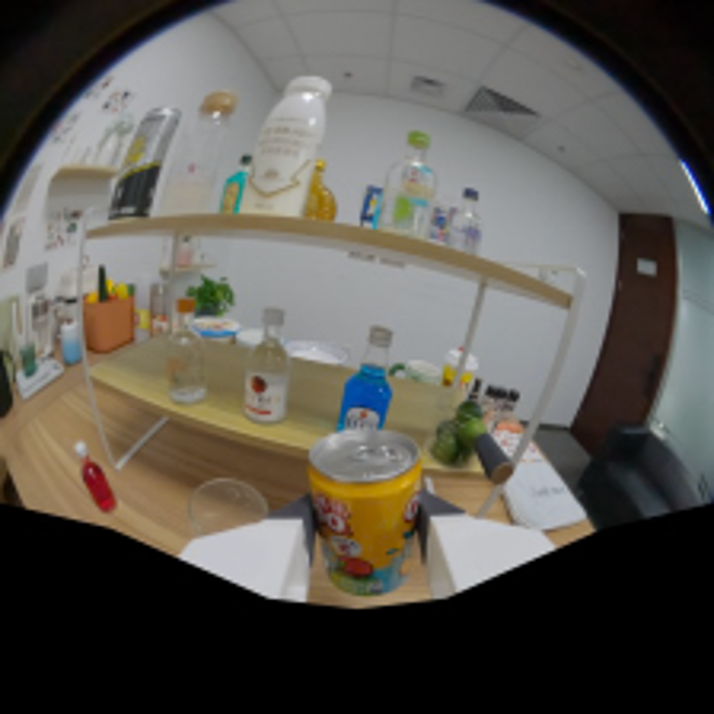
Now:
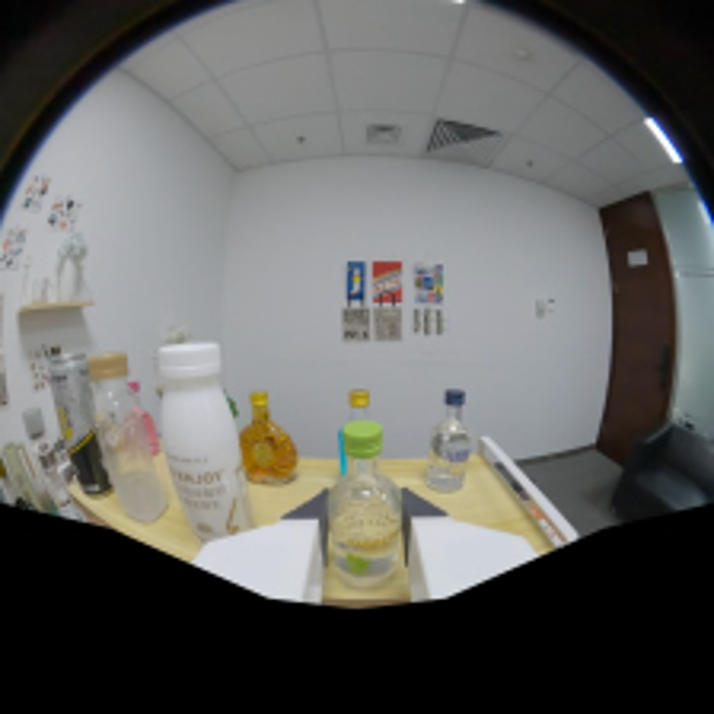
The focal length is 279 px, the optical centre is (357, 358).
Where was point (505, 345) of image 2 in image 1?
[502, 300]
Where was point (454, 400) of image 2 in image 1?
[471, 194]
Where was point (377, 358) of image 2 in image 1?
[378, 280]
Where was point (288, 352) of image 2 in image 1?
[293, 259]
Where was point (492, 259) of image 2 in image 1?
[506, 218]
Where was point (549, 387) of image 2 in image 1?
[537, 353]
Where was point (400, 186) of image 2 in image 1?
[433, 133]
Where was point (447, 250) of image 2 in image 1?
hidden
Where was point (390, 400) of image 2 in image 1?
[382, 323]
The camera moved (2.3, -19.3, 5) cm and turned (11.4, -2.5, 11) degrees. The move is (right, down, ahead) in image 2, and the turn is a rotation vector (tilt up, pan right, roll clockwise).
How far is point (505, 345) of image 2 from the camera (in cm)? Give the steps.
Match in image 1: (502, 300)
Lens distortion: too large to triangulate
Depth ≈ 190.4 cm
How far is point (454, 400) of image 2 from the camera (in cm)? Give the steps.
Match in image 1: (471, 194)
Lens distortion: too large to triangulate
Depth ≈ 23.6 cm
